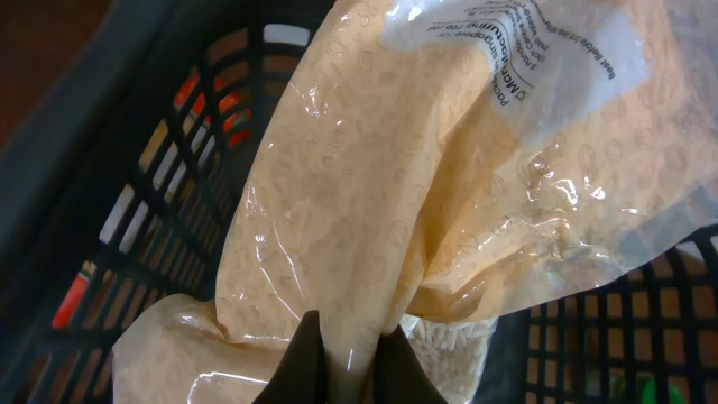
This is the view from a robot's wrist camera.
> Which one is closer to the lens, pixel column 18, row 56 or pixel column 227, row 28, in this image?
Pixel column 227, row 28
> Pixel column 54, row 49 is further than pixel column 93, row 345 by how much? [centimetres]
About 21.8 cm
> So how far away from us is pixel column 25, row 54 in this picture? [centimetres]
About 39.2 cm
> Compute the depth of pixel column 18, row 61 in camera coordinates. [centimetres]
About 38.7 cm
